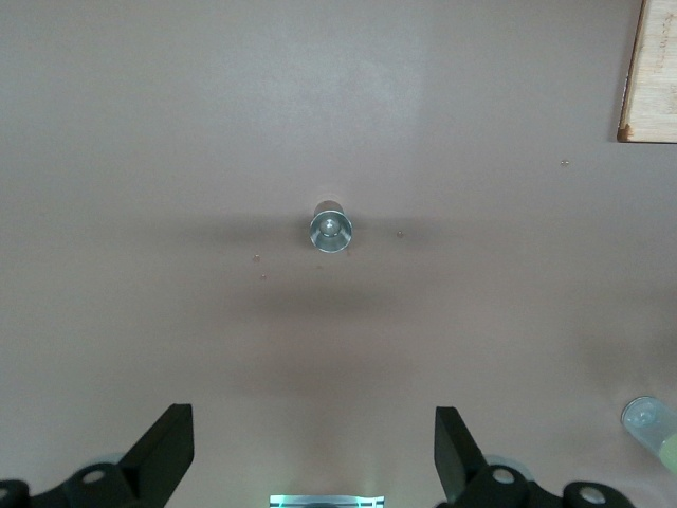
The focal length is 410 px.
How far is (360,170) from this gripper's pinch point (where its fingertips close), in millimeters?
431

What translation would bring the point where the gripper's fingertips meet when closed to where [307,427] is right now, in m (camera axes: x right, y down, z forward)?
(-0.046, 0.210, 0.497)

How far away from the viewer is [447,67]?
1.718 ft

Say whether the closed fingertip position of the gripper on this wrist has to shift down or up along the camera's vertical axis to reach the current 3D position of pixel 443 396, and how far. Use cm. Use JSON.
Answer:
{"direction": "down", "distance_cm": 15.9}

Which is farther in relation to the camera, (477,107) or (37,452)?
(37,452)

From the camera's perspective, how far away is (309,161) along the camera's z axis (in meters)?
0.548

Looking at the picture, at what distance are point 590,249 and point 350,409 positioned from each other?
0.439 m

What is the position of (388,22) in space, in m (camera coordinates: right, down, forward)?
(0.058, -0.293, 0.506)

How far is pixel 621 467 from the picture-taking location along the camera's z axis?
2.343ft

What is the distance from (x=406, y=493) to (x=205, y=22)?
78.0cm

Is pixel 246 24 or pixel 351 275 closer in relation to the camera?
pixel 246 24

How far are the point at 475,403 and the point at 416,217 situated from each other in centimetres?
32.7

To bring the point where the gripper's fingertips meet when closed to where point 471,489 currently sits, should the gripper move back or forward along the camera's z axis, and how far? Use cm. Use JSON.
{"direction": "back", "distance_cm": 6.3}

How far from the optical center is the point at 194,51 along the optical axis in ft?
1.657

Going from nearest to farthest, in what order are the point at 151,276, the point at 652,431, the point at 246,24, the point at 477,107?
the point at 246,24 < the point at 477,107 < the point at 151,276 < the point at 652,431

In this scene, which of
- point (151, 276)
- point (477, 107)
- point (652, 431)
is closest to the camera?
point (477, 107)

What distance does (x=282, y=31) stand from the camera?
50.3cm

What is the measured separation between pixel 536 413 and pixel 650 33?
56.5 centimetres

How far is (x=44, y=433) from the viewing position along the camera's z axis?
2.105 ft

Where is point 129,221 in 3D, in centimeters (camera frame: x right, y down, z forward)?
(-29.1, -5.1, 55.8)

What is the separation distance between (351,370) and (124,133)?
0.462m

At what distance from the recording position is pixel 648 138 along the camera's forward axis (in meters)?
0.542

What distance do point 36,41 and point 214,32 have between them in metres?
0.214

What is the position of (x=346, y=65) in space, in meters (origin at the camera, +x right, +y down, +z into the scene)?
(0.006, -0.245, 0.517)

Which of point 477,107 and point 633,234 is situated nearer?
point 477,107

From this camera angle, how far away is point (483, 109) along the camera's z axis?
0.540m

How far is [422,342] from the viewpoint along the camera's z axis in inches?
24.77
